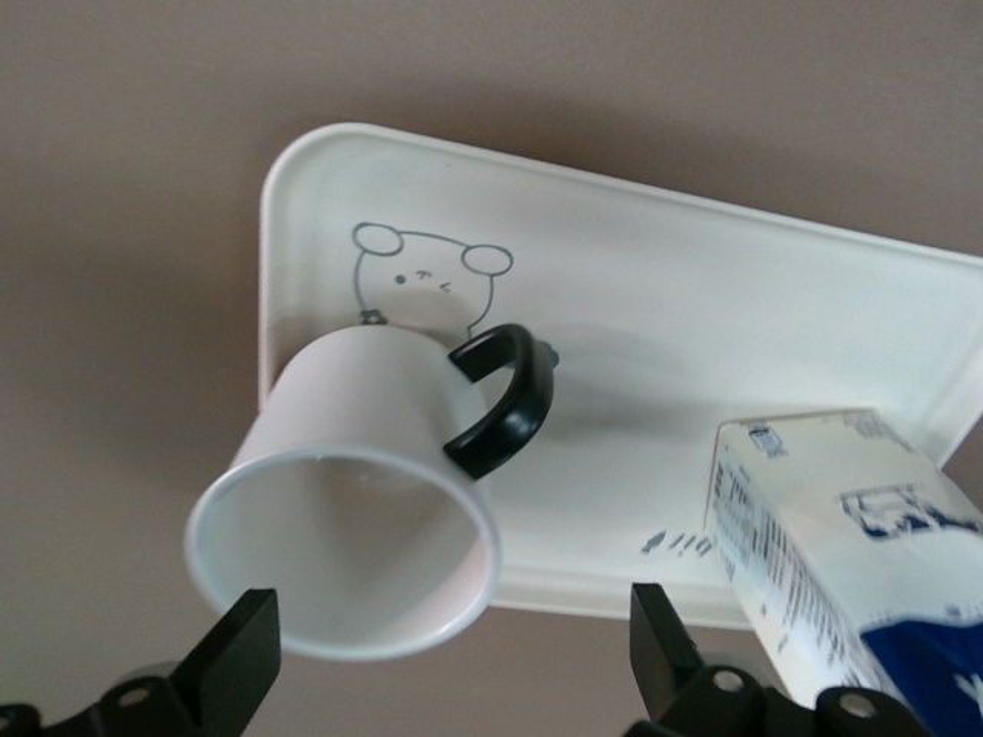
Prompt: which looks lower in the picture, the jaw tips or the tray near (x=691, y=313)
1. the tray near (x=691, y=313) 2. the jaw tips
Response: 2

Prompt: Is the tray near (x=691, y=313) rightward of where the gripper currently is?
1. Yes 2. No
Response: 1

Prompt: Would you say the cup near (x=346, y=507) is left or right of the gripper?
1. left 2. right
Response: 1

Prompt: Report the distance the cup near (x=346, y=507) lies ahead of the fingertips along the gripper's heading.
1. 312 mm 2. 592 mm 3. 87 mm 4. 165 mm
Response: 3

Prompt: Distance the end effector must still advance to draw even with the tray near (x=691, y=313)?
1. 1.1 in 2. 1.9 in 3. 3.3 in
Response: 3

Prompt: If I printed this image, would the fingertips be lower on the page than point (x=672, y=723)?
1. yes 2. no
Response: 2

